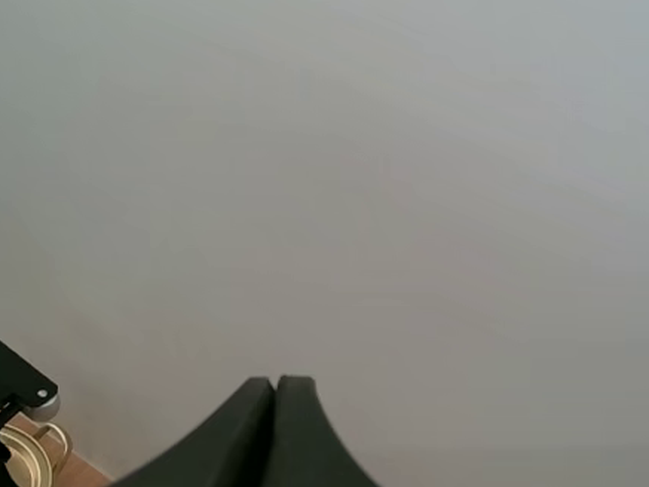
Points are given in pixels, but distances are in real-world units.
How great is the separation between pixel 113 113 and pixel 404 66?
11.15 inches

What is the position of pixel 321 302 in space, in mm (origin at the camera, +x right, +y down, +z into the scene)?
(-2, 52, 509)

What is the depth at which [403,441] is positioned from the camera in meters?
0.516

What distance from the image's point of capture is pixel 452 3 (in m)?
0.399

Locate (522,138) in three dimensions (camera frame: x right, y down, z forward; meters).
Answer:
(0.141, -0.075, 0.405)

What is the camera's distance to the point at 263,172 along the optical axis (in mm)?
498

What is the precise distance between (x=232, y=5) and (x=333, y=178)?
0.533 feet

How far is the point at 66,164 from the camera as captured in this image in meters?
0.585

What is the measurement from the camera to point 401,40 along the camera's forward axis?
1.380ft

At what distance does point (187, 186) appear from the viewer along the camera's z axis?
1.749 ft

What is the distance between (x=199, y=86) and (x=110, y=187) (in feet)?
0.488

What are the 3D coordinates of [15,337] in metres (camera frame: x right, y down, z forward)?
(-0.375, 0.115, 0.707)

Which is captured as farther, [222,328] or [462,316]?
[222,328]

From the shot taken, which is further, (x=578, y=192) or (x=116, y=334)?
(x=116, y=334)

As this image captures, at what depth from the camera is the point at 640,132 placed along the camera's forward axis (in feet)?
1.226

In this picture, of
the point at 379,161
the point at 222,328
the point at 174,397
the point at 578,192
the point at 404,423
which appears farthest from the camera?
the point at 174,397

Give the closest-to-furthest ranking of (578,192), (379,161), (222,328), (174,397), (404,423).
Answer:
(578,192) → (379,161) → (404,423) → (222,328) → (174,397)

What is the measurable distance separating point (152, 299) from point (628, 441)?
44.9cm

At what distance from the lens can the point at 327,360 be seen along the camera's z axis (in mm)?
525

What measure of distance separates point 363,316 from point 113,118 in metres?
0.297

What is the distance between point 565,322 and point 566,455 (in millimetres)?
116

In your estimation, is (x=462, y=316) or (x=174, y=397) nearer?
(x=462, y=316)

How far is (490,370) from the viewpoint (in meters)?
0.462
